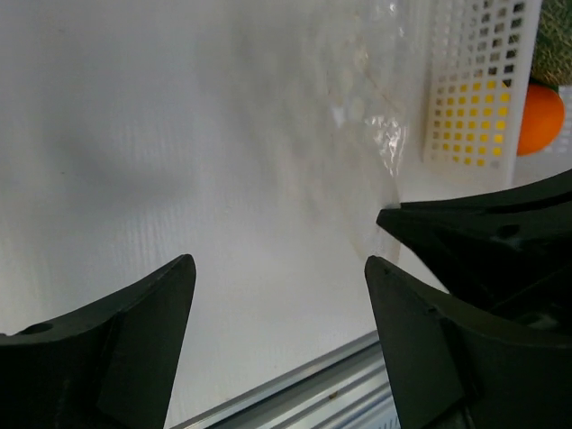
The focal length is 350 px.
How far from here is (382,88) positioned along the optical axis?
12.62 inches

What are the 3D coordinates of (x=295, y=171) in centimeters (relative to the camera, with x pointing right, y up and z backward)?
(0.8, 3.5, -28.5)

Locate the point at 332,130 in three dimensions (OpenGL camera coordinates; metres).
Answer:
(0.040, 0.071, -0.297)

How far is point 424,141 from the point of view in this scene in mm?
368

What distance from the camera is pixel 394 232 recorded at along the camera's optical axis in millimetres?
218

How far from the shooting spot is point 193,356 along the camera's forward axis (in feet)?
0.873

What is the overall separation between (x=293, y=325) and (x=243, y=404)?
0.080 meters

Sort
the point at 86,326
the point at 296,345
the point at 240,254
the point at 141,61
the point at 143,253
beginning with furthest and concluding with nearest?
the point at 296,345 > the point at 240,254 > the point at 143,253 > the point at 141,61 > the point at 86,326

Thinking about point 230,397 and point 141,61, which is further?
point 230,397

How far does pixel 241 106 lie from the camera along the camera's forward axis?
0.246m

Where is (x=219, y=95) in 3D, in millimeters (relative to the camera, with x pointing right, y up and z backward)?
(-44, 79, -235)

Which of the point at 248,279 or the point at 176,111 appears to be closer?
the point at 176,111

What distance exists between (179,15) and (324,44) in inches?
4.52

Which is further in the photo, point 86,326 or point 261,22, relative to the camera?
point 261,22

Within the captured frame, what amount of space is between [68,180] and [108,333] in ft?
0.504

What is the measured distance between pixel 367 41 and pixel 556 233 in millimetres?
227

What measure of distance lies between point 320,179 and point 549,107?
257 mm

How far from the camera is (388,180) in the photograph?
35.3cm

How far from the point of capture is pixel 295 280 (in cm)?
31.1

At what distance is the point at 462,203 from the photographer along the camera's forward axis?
18.4 centimetres

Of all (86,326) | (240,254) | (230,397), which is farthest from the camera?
(230,397)

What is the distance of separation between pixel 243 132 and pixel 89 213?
0.112 metres

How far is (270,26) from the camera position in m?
0.245
